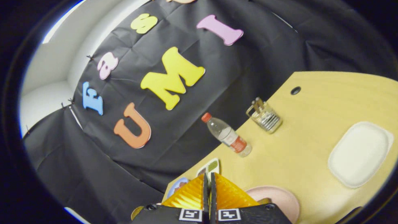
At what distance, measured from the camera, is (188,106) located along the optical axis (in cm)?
81.4

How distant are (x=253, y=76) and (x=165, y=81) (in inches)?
22.27

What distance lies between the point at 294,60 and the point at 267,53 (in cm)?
22.7

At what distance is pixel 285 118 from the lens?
0.424m

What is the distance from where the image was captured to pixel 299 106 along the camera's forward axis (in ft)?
1.290

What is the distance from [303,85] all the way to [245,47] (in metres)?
0.463

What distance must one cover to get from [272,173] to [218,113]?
56.5 centimetres

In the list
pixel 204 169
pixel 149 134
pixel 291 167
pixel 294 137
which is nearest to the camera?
pixel 291 167

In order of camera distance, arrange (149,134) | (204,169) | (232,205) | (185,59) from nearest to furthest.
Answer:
1. (232,205)
2. (204,169)
3. (185,59)
4. (149,134)

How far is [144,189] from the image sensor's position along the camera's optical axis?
0.821 m

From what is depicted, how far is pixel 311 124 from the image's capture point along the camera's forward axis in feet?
0.928

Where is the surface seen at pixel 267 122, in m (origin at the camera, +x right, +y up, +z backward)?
(0.242, -0.041, -0.419)

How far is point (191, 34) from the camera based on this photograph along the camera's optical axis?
0.725m

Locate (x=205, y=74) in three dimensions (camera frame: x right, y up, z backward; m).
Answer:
(0.034, 0.265, -0.772)

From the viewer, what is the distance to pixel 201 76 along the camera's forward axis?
0.778 m

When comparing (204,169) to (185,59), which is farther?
(185,59)

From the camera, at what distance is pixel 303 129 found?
11.88 inches

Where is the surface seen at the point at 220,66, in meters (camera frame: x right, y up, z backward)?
(0.122, 0.319, -0.753)

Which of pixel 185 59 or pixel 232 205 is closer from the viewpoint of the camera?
pixel 232 205

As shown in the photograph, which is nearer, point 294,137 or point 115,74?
point 294,137

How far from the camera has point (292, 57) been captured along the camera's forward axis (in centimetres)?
67.0

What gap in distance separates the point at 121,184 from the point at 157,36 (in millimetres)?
1286

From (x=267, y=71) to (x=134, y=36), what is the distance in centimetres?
102.8
